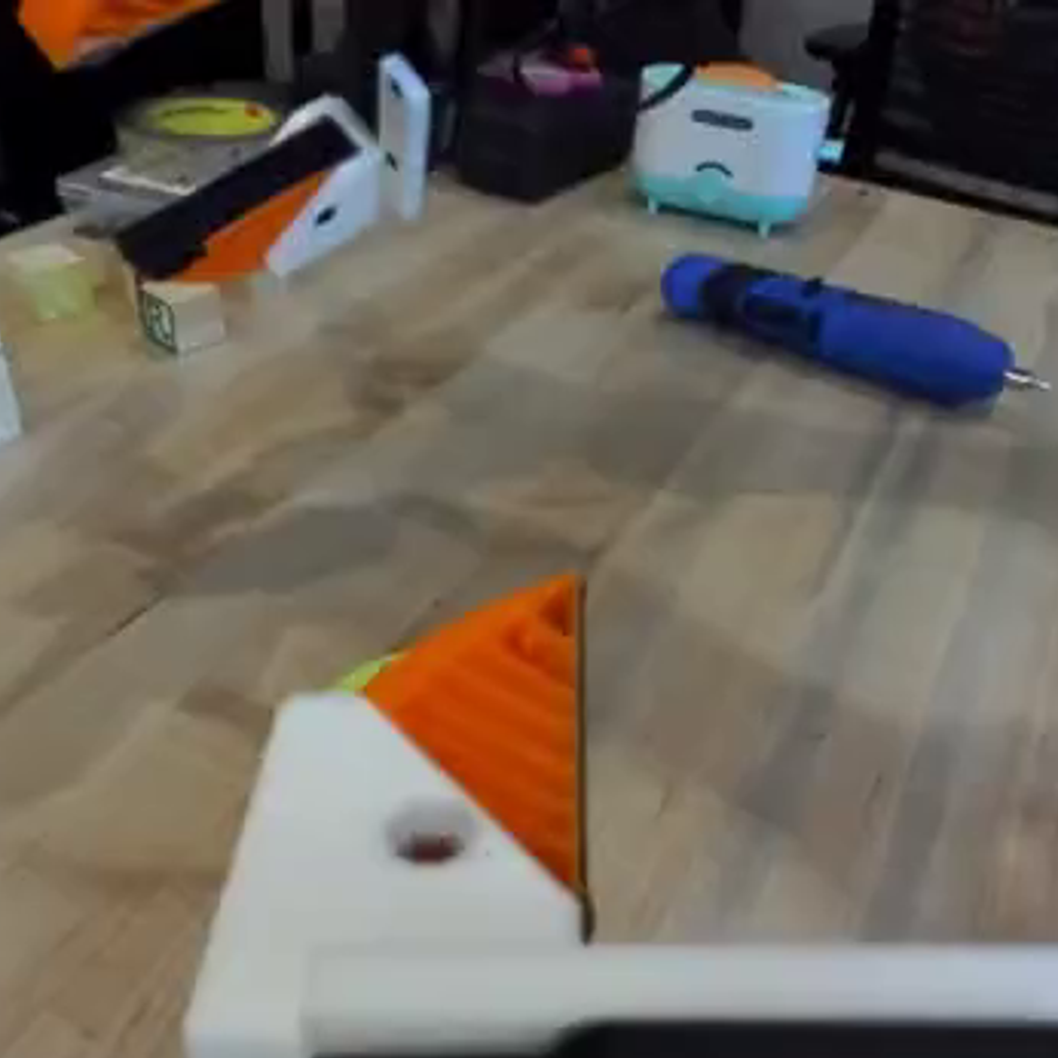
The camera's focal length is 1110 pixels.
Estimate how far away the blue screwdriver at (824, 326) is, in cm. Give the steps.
Actual size ≈ 23.3 cm
Edge pixels: (661, 282), (1047, 387)
Apparent size = sqrt((1047 - 661)^2 + (387 - 282)^2) = 400 px
Distance = focal length * actual size / apparent size = 1110 * 23.3 / 400 = 64.7 cm
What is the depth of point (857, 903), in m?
0.346
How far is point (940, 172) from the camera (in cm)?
181.3
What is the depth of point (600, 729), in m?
0.396
